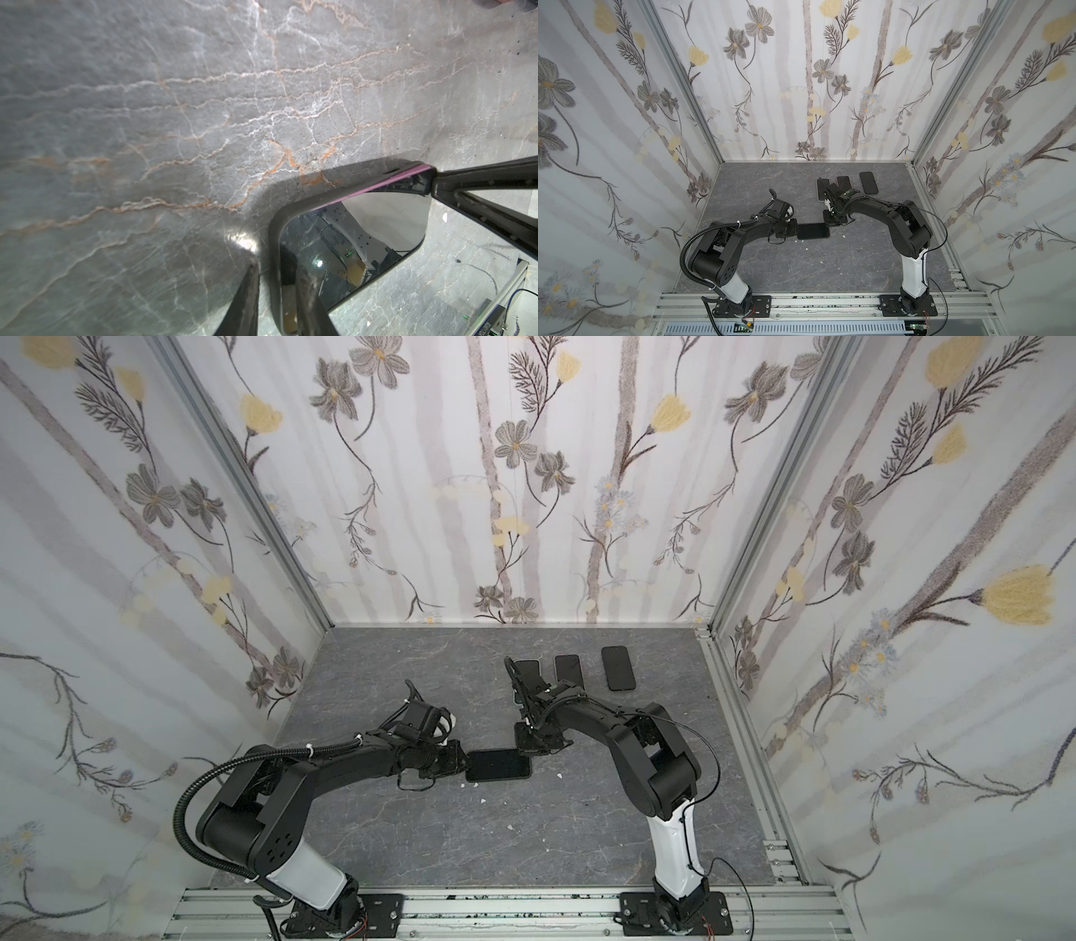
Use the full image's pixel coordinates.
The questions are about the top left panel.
For this image, determine the depth of the phone case seen at (272, 233).
A. 20.6 cm
B. 9.6 cm
B
distance from camera to pixel (112, 300)?
A. 4.7 cm
B. 2.1 cm
C. 7.1 cm
D. 3.1 cm
C
Estimate the camera's range to pixel (434, 69).
A. 68.7 cm
B. 32.5 cm
C. 7.3 cm
D. 15.4 cm
D
Tell me the distance from the viewpoint to pixel (172, 144).
A. 7.3 cm
B. 16.0 cm
A
What depth does the camera see pixel (127, 246) at?
A. 7.0 cm
B. 17.7 cm
C. 11.2 cm
D. 28.0 cm
A
hey which is further back, pixel (89, 270) or pixel (409, 115)
A. pixel (409, 115)
B. pixel (89, 270)
A
